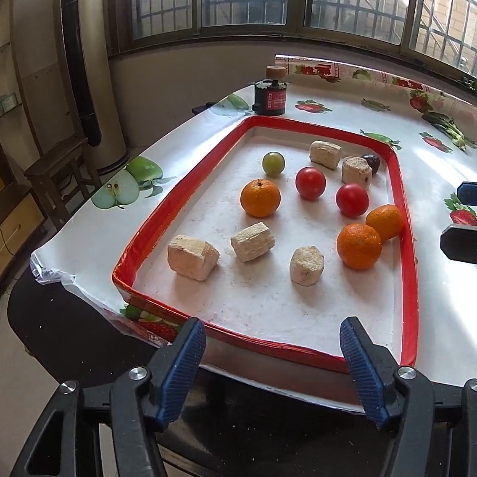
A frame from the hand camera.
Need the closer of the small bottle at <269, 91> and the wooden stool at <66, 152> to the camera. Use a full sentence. Weighing the small bottle at <269, 91> against the wooden stool at <66, 152> for camera distance, the nearer is the small bottle.
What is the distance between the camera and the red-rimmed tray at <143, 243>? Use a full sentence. The red-rimmed tray at <143, 243> appears at a camera distance of 18.2 centimetres.
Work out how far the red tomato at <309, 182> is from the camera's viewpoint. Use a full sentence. From the lens, the red tomato at <309, 182> is about 23.8 centimetres away.
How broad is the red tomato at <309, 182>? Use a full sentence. The physical width of the red tomato at <309, 182> comes out to 2.9 centimetres.
